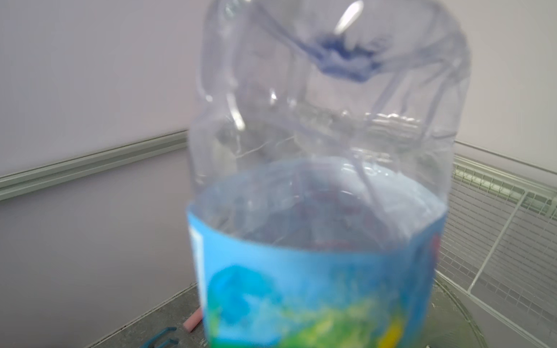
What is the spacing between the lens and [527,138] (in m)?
0.30

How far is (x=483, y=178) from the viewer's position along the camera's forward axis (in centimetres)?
35.1

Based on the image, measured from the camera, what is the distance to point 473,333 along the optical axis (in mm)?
265

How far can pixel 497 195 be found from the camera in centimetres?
34.4

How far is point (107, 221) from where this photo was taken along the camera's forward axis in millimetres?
558

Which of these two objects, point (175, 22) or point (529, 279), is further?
point (175, 22)

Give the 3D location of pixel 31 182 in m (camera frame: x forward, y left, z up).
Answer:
(0.464, 0.406, -0.014)

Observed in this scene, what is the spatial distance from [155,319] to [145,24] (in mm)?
619

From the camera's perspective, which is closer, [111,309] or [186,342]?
[186,342]

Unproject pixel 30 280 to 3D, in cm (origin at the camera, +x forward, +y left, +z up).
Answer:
(52.7, 46.8, -19.3)

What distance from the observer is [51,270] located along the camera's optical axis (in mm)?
538

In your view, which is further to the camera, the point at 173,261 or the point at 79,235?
the point at 173,261

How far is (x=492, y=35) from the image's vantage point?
1.003 ft

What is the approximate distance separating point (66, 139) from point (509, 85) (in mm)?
718

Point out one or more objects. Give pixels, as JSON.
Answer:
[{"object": "multicoloured-label bottle", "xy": [319, 243]}]

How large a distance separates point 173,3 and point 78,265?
1.739 ft

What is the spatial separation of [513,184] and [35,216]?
79.7 cm

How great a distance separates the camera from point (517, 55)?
0.29 meters
